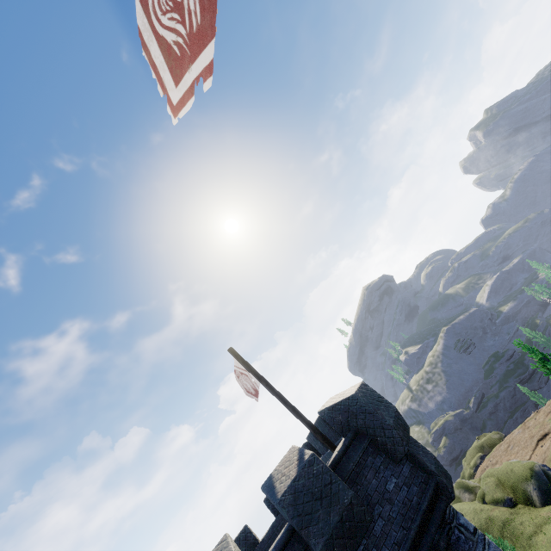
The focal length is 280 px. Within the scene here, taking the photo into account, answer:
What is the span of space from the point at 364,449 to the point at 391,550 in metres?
1.90

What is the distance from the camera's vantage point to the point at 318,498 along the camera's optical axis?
6.21 metres

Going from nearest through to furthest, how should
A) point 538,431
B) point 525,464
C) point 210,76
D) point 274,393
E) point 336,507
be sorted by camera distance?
point 210,76, point 336,507, point 274,393, point 525,464, point 538,431

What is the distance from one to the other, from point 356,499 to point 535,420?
68587 millimetres

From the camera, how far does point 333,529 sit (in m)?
5.89

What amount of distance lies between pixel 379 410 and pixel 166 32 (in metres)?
8.78

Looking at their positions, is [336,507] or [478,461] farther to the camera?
[478,461]

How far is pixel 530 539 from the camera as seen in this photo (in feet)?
91.5

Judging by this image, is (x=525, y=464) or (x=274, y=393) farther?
(x=525, y=464)

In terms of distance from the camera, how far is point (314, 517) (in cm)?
599

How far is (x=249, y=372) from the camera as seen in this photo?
9.87 m

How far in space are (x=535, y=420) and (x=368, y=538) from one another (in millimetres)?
68224

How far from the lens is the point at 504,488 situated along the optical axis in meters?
34.3

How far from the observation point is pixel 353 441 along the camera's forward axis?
7504 mm

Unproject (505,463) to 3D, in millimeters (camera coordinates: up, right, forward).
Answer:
(-24453, 29937, 35812)

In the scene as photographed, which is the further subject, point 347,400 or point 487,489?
point 487,489

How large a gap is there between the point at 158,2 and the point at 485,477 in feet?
182

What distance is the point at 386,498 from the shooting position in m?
6.65

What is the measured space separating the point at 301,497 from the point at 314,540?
0.74m

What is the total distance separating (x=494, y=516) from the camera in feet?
108

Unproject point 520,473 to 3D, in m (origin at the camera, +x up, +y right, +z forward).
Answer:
(-23.44, 29.06, 32.69)

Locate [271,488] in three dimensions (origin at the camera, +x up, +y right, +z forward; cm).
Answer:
(-525, -10, 679)

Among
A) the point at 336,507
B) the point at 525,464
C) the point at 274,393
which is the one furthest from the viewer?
the point at 525,464
